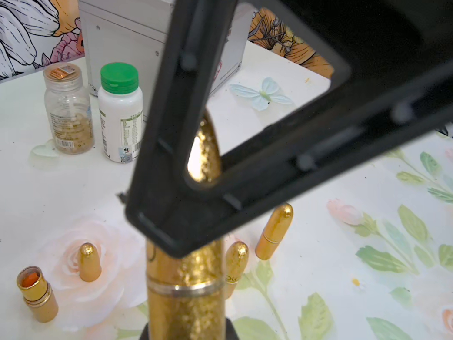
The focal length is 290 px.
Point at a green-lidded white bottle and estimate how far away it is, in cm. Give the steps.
Location: (120, 112)
Edge pixels: (116, 62), (127, 162)
Apparent span = √((127 − 116)² + (162 − 62)²) = 101 px
Real span ≈ 11.3 cm
Depth = focal length × real span ÷ apparent span = 290 × 11.3 ÷ 101 = 32.4 cm
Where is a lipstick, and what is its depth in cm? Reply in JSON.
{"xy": [186, 326], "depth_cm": 6.6}
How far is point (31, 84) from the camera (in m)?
0.470
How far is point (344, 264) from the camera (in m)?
0.320
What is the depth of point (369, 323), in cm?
27.9
